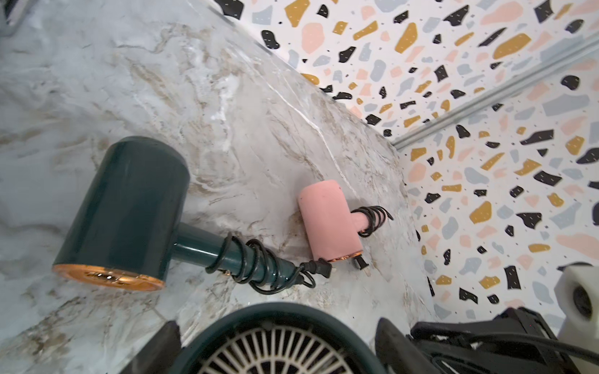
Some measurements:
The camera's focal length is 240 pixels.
Find a dark green hair dryer and give the pixel. (274, 368)
Using depth, how far is the surface at (393, 229) from the surface at (551, 247)? 13.4 in
